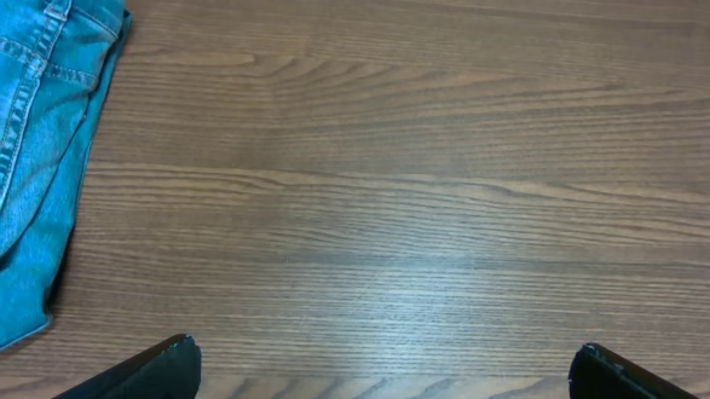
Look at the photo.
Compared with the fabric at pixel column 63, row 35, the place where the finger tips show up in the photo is lower.
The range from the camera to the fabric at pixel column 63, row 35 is 30 cm.
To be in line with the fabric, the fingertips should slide 25 cm left.
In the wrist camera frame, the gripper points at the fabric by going up.
